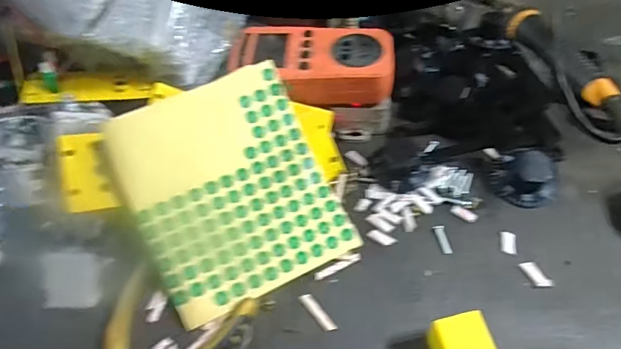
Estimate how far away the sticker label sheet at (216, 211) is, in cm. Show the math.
Edges: (180, 92), (276, 288)
Physical span ≈ 15.5 cm
Span in pixels = sqrt((276 - 180)^2 + (288 - 92)^2) = 218 px
Focal length ≈ 440 px
Distance = focal length * physical span / span in pixels = 440 * 15.5 / 218 = 31.3 cm
